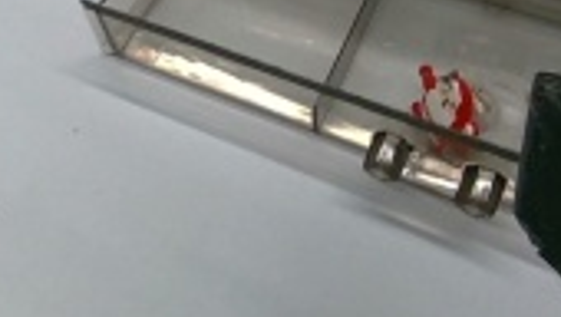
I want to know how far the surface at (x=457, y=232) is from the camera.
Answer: Approx. 208 mm.
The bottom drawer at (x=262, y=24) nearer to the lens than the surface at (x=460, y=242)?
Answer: No.
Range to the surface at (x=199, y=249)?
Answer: Approx. 207 mm.
